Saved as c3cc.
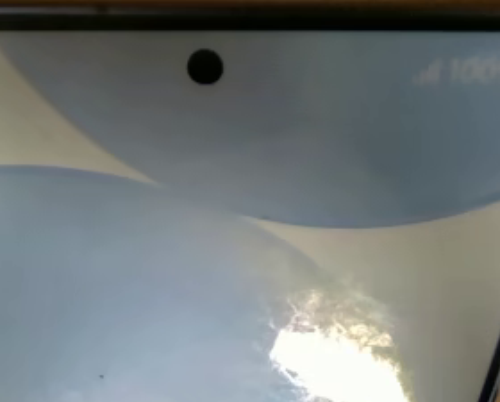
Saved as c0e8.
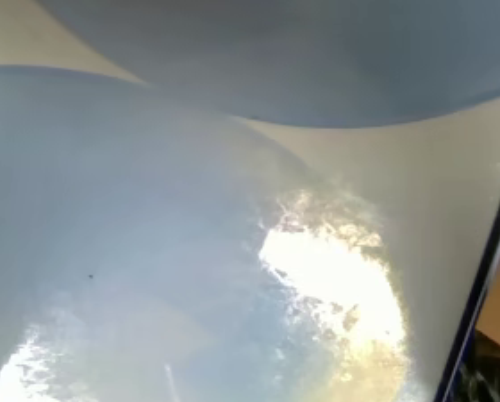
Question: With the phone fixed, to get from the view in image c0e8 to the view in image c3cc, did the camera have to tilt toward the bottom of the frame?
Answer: no

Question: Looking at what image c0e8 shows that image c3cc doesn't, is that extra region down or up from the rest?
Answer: down

